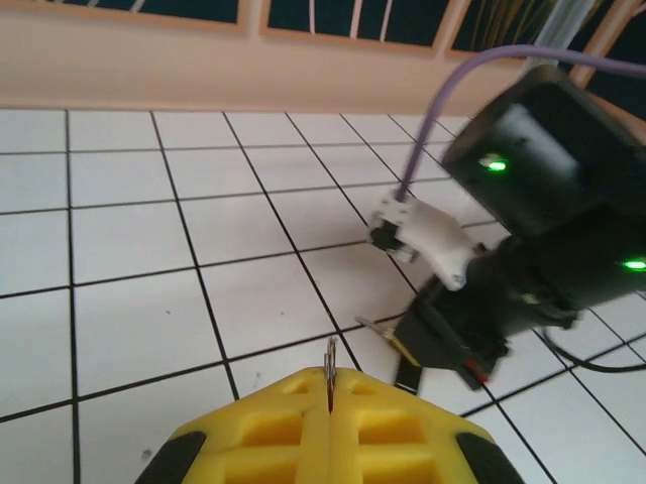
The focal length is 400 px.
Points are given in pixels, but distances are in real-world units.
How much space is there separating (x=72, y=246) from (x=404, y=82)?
60.8 centimetres

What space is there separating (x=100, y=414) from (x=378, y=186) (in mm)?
402

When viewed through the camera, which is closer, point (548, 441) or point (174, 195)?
point (548, 441)

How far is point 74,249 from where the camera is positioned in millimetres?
347

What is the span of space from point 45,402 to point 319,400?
0.262 m

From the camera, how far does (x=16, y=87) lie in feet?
1.626

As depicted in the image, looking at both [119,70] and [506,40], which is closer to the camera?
[119,70]

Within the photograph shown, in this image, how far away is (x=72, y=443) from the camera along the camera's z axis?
24.1cm

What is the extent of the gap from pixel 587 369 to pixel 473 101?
24.44 inches

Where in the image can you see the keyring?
[331,356]

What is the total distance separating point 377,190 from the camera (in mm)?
528

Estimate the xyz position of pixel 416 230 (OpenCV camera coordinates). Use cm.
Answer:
(6.3, -0.9, 26.6)

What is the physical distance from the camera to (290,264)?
39.3 centimetres

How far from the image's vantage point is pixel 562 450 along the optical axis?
310 millimetres

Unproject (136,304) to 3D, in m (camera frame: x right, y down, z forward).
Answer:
(-0.149, 0.048, 0.322)

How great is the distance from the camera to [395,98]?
2.434 ft

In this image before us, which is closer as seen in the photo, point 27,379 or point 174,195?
point 27,379

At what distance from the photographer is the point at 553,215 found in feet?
0.635
